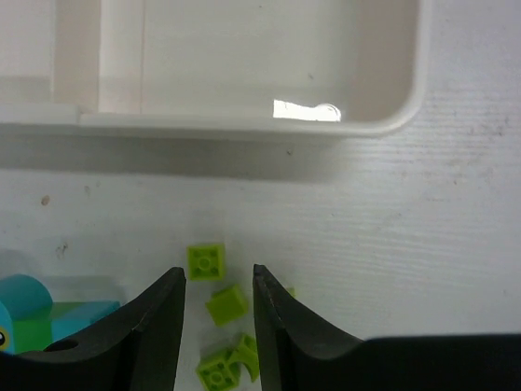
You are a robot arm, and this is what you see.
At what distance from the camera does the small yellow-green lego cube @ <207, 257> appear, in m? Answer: 0.173 m
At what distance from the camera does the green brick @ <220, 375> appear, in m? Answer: 0.178 m
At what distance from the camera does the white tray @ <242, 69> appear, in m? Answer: 0.174 m
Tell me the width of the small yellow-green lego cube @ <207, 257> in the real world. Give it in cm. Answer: 1.7 cm
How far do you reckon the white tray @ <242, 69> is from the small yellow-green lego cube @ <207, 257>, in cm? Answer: 9.0 cm
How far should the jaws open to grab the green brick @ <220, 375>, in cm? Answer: 2.0 cm
